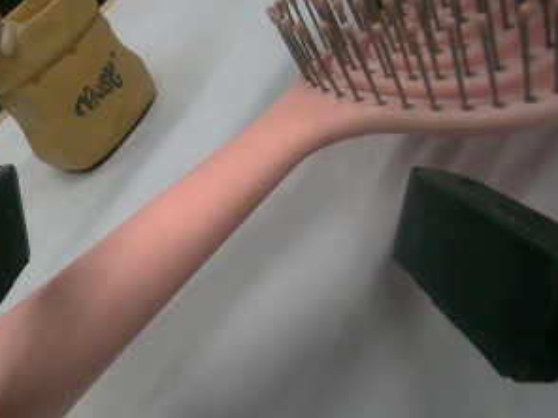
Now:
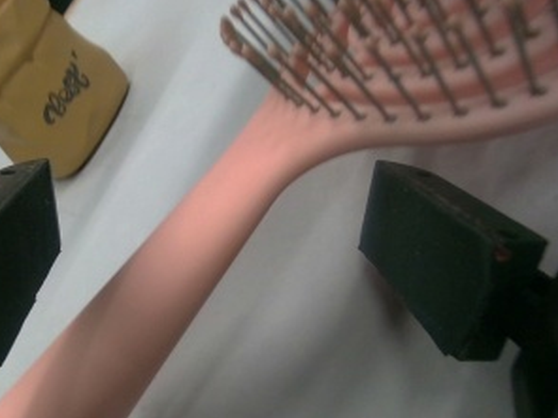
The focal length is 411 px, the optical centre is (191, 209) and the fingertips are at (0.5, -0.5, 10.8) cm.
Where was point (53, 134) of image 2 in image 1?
[81, 126]
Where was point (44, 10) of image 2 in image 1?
[92, 9]
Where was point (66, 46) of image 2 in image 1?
[107, 46]
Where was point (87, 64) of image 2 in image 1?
[123, 67]
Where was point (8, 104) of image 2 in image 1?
[44, 90]
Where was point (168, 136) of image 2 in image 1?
[195, 143]
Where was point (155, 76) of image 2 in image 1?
[184, 89]
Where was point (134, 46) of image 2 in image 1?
[164, 59]
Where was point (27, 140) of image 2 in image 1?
[55, 128]
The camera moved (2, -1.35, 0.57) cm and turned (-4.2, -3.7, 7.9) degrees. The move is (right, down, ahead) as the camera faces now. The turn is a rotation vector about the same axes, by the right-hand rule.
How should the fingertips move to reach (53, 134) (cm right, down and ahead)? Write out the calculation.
In image 1: (81, 126)
Lens distortion: small
With the camera's turn undone = (81, 126) rotated by (4.2, 3.7, -7.9) degrees = (95, 110)
Disparity in x = 95 - 53 = 42 px
Pixels from centre = 95 - 191 = -96 px
Depth = (focal length × move right - pixels from centre × move ahead) / disparity = (411 × 2 - (-96) × 0.57) / 42 = (822 - (-54.72)) / 42 = 876.72 / 42 = 20.9 cm
Right of the camera = (x - centre x) × depth / focal length = (53 - 191) × 20.9 / 411 = -7.0 cm
Down from the camera = (y - centre y) × depth / focal length = (134 - 209) × 20.9 / 411 = -3.8 cm
Offset = (right, down, depth) - fingertips = (-7.0, -3.8, 20.9) - (0.5, -0.5, 10.8) = (-7.5, -3.3, 10.1) cm
Between the fingers? no
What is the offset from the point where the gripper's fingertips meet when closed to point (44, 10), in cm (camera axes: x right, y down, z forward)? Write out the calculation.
In image 1: (92, 9)
Lens distortion: small
With the camera's turn undone = (92, 9) rotated by (4.2, 3.7, -7.9) degrees = (87, -12)
Disparity in x = 87 - 44 = 43 px
Pixels from centre = 87 - 191 = -104 px
Depth = (focal length × move right - pixels from centre × move ahead) / disparity = (411 × 2 - (-104) × 0.57) / 43 = (822 - (-59.28)) / 43 = 881.28 / 43 = 20.5 cm
Right of the camera ≈ -7.4 cm
Down from the camera ≈ -10.1 cm
Offset = (right, down, depth) - fingertips = (-7.4, -10.1, 20.5) - (0.5, -0.5, 10.8) = (-7.9, -9.6, 9.7) cm
Between the fingers? no
